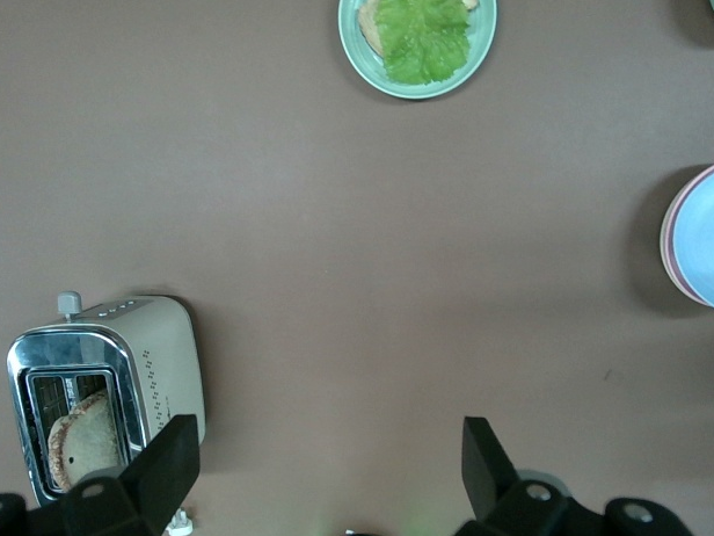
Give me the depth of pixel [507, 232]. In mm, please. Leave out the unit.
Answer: 625
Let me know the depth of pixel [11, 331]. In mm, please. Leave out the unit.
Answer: 690
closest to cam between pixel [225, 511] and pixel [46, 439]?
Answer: pixel [46, 439]
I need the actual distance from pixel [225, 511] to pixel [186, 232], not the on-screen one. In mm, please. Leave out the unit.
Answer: 453
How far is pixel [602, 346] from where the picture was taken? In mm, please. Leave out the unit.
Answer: 643
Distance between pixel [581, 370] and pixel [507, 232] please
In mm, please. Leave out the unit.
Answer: 234
